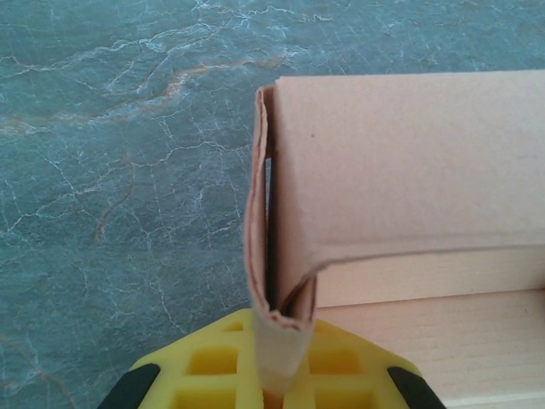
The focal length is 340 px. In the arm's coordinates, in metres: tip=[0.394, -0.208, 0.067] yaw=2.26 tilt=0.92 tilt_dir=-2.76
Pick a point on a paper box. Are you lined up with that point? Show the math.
Paper box: at (402, 199)
Going straight down, the gripper lands at: (226, 336)
Error right in the image: about 0.005 m
Error up in the image: about 0.019 m
Image right, in the arm's axes = (cos(yaw), sin(yaw)) = (cos(2.26), sin(2.26)) = (-0.636, 0.772)
Image up, in the arm's axes = (-sin(yaw), cos(yaw)) = (-0.772, -0.636)
Move = error right * image right + error up * image up = 0.005 * (-0.636, 0.772) + 0.019 * (-0.772, -0.636) = (-0.018, -0.008) m
New position = tip + move = (0.394, -0.208) + (-0.018, -0.008) = (0.376, -0.216) m
Length of the move = sqrt((-0.018)^2 + (-0.008)^2) = 0.01970 m
Lined up (within 0.02 m)? 0.01970 < 0.02, so yes
